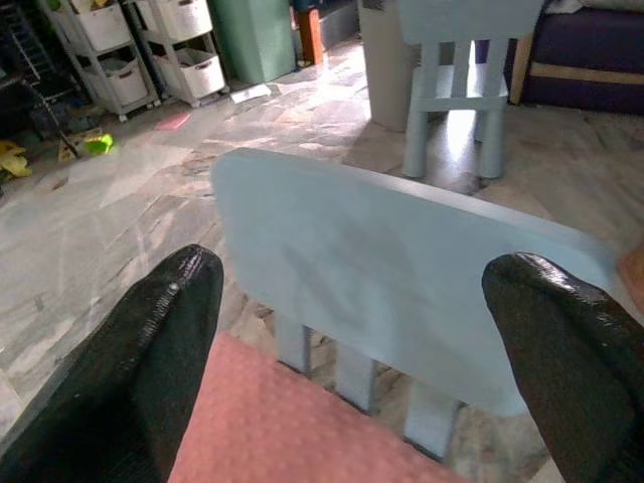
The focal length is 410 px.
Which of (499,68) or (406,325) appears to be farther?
(499,68)

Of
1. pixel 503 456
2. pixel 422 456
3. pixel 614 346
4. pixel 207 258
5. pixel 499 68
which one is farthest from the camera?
pixel 499 68

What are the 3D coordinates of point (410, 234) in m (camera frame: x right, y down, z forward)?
(0.061, -0.003, 0.288)

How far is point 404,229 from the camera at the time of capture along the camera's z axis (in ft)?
0.947

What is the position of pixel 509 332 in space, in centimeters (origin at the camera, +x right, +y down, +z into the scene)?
(4.3, 2.1, 9.4)

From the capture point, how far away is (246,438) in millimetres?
426

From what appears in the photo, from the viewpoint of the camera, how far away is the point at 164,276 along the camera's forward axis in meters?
0.083

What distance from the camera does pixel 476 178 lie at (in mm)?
1297

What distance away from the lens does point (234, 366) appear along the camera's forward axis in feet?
1.669

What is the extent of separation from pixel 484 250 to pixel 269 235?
0.685 ft

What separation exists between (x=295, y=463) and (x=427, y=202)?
29.0 cm

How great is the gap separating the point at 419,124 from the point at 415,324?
1029mm

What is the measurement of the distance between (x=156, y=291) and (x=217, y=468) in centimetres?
40.9

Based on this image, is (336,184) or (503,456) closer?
(336,184)

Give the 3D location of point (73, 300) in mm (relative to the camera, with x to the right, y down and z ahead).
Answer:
(-715, 173, 1161)

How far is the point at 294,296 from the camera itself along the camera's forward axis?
418 millimetres

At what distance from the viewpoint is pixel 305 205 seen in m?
0.343

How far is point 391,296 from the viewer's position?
0.330 metres

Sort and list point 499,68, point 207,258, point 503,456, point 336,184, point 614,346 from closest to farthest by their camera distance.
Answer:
point 614,346 → point 207,258 → point 336,184 → point 503,456 → point 499,68

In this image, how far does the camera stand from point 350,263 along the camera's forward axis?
1.119 ft

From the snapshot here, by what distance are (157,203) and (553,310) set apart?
60.39 inches

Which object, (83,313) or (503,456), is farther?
(83,313)

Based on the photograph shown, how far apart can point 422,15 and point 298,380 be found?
946 mm
